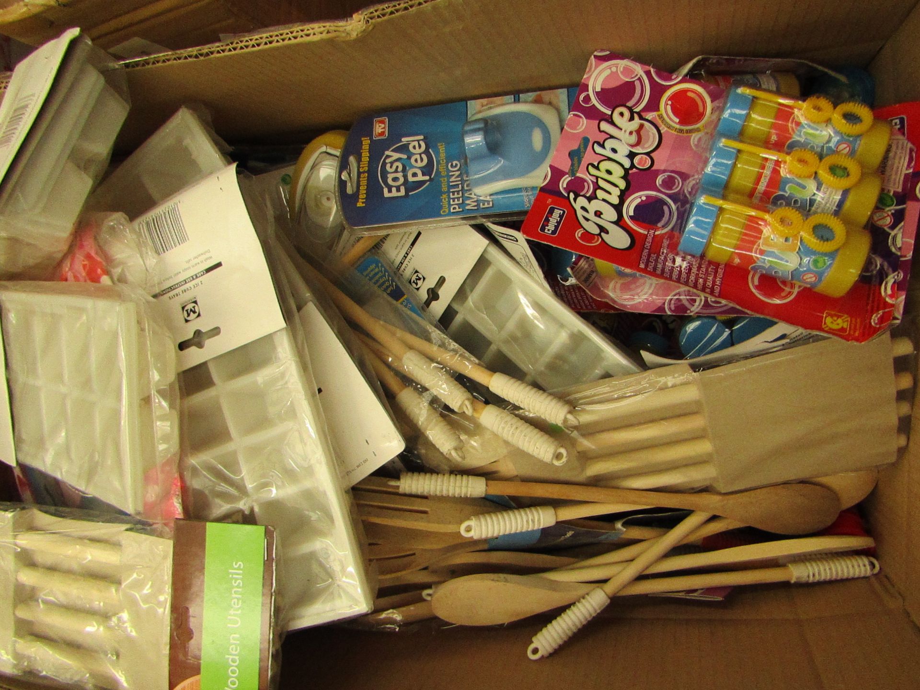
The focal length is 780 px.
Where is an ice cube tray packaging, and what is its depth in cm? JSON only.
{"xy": [528, 328], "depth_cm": 46.9}
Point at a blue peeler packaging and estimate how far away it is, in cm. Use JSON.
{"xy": [450, 162], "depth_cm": 44.2}
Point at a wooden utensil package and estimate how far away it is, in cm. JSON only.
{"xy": [745, 419], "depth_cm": 41.8}
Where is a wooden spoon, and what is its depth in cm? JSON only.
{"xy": [553, 595], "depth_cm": 45.1}
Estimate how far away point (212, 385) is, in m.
0.426
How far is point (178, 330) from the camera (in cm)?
41.7
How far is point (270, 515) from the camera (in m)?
0.419
